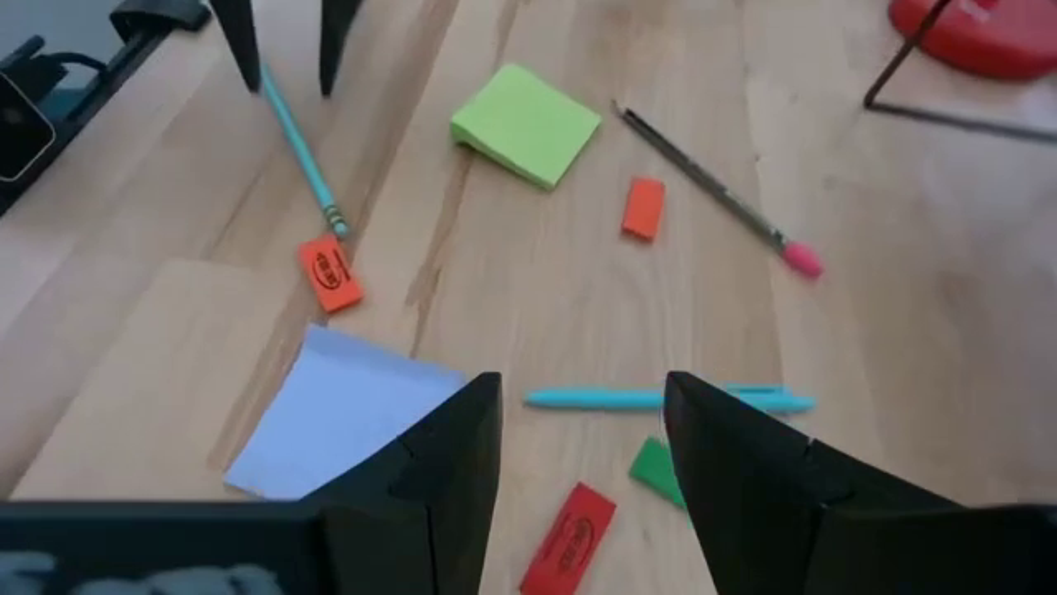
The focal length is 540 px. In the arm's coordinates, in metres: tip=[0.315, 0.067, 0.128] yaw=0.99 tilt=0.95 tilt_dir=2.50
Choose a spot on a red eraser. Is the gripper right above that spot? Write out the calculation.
Red eraser: at (564, 554)
Where the gripper would land: (527, 528)
Gap right in the image ≈ 0.015 m
Gap up in the image ≈ -0.010 m
Image right, in the arm's axes = (cos(yaw), sin(yaw)) = (cos(0.99), sin(0.99)) = (0.549, 0.836)
Image up, in the arm's axes = (-sin(yaw), cos(yaw)) = (-0.836, 0.549)
Move = gap right × image right + gap up × image up = 0.015 × (0.549, 0.836) + (-0.010) × (-0.836, 0.549) = (0.017, 0.007) m
Goal = tip + move = (0.315, 0.067) + (0.017, 0.007) = (0.332, 0.074) m
Length of the move = √(0.017² + 0.007²) = 0.018 m
Lined up (within 0.02 m)? 0.018 < 0.02, so yes
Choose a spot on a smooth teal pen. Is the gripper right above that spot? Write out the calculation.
Smooth teal pen: at (768, 397)
Where the gripper would land: (527, 528)
Gap right in the image ≈ 0.120 m
Gap up in the image ≈ 0.063 m
Image right, in the arm's axes = (cos(yaw), sin(yaw)) = (cos(0.99), sin(0.99)) = (0.549, 0.836)
Image up, in the arm's axes = (-sin(yaw), cos(yaw)) = (-0.836, 0.549)
Move = gap right × image right + gap up × image up = 0.120 × (0.549, 0.836) + 0.063 × (-0.836, 0.549) = (0.013, 0.135) m
Goal = tip + move = (0.315, 0.067) + (0.013, 0.135) = (0.328, 0.202) m
Length of the move = √(0.013² + 0.135²) = 0.136 m
Lined up (within 0.02 m)? 0.136 ≥ 0.02, so no
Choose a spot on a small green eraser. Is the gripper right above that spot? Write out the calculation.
Small green eraser: at (651, 468)
Where the gripper would land: (527, 528)
Gap right in the image ≈ 0.056 m
Gap up in the image ≈ 0.026 m
Image right, in the arm's axes = (cos(yaw), sin(yaw)) = (cos(0.99), sin(0.99)) = (0.549, 0.836)
Image up, in the arm's axes = (-sin(yaw), cos(yaw)) = (-0.836, 0.549)
Move = gap right × image right + gap up × image up = 0.056 × (0.549, 0.836) + 0.026 × (-0.836, 0.549) = (0.009, 0.061) m
Goal = tip + move = (0.315, 0.067) + (0.009, 0.061) = (0.324, 0.128) m
Length of the move = √(0.009² + 0.061²) = 0.062 m
Lined up (within 0.02 m)? 0.062 ≥ 0.02, so no
